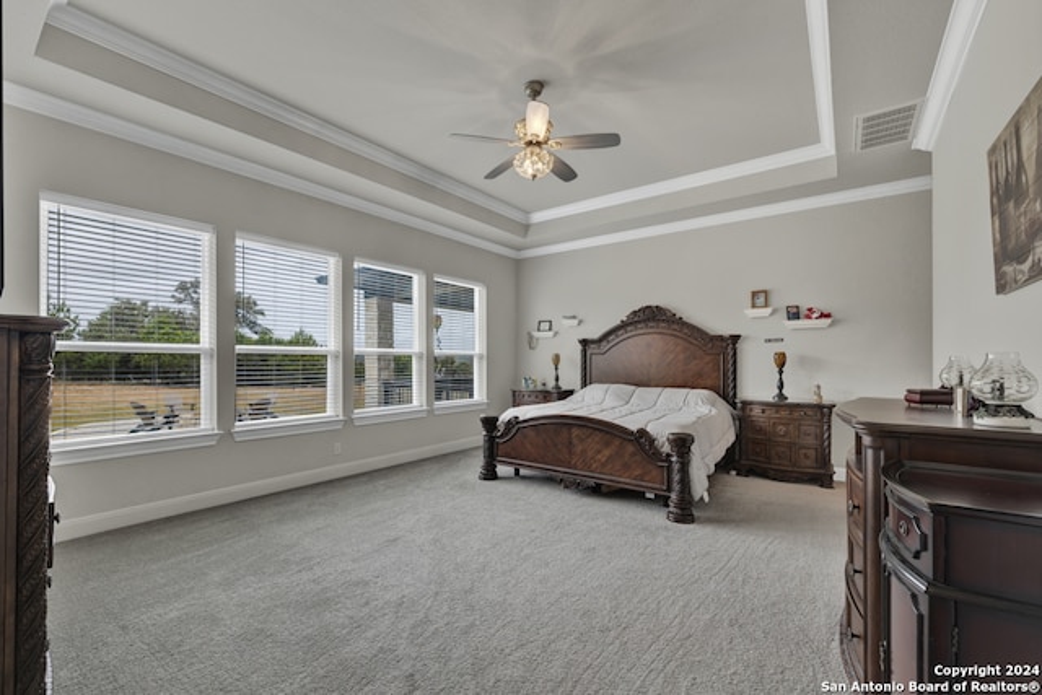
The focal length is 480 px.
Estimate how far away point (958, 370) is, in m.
1.999
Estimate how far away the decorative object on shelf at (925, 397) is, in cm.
208.2
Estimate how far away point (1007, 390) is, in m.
1.484
